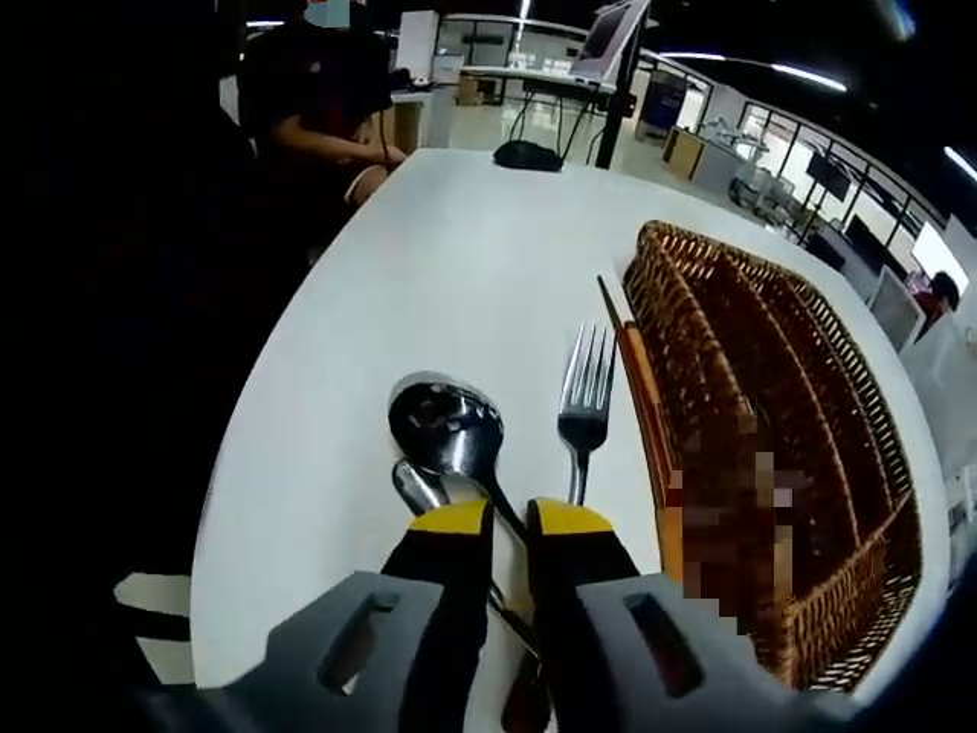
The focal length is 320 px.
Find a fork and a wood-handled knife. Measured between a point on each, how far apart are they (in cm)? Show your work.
Fork: at (583, 394), depth: about 17.1 cm
Wood-handled knife: at (638, 400), depth: about 16.9 cm
Offset across the image: about 3.2 cm
Depth offset = 17.1 - 16.9 = 0.2 cm
Total distance = sqrt(offset across the image^2 + depth offset^2) = sqrt(3.2^2 + 0.2^2) = 3.2 cm
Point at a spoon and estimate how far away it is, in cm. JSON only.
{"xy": [448, 428], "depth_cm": 12.9}
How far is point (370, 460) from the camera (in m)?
0.133
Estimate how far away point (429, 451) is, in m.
0.125
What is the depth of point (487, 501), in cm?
11.0
